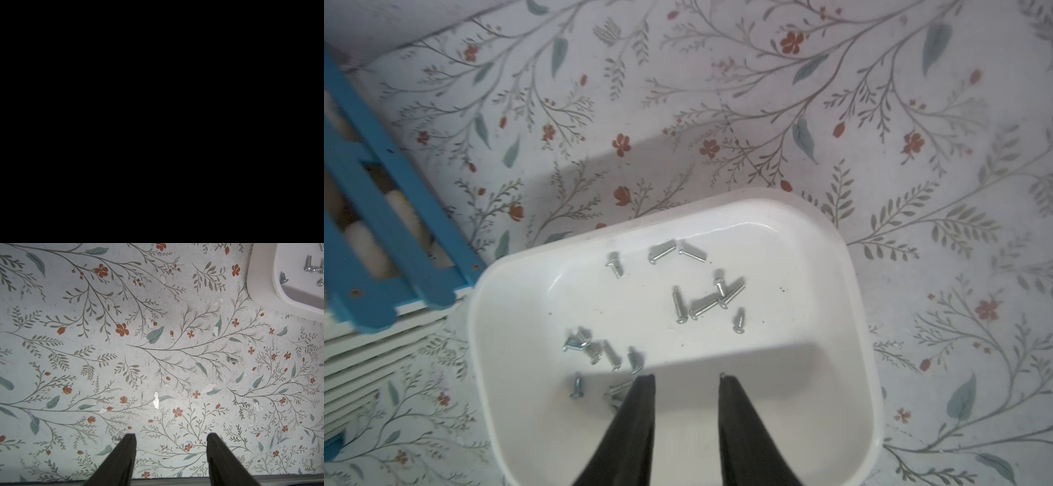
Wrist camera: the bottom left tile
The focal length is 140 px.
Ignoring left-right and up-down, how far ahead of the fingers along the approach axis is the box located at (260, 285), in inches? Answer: 6.6 in
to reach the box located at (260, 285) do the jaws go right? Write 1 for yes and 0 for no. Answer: 1
